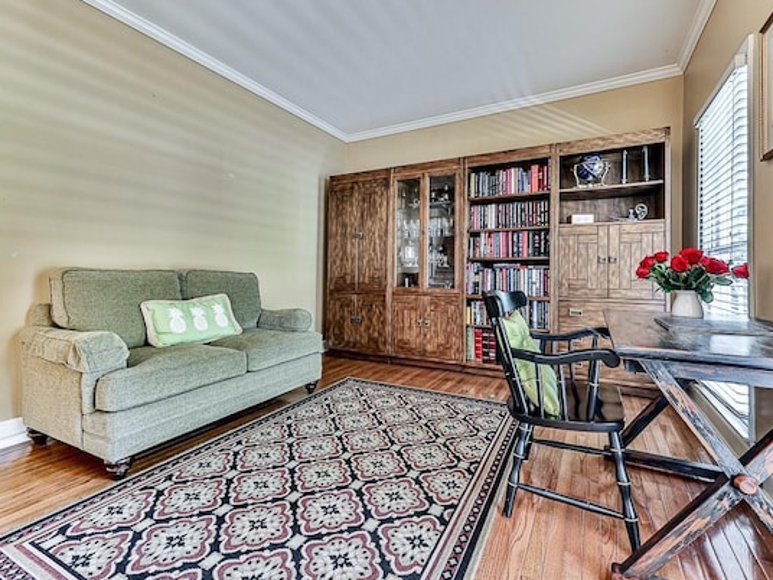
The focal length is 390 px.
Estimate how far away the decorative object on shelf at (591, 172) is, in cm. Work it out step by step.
Edge pixels: (572, 167), (610, 167)
True span ≈ 31.7 cm
Span in the image = 610 − 572 = 38 px
Depth = focal length × true span ÷ span in the image = 390 × 31.7 ÷ 38 = 325.3 cm
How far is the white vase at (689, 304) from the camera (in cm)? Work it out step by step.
Edge pixels: (670, 304), (703, 304)
True span ≈ 15.5 cm
Span in the image = 703 − 670 = 33 px
Depth = focal length × true span ÷ span in the image = 390 × 15.5 ÷ 33 = 183.2 cm
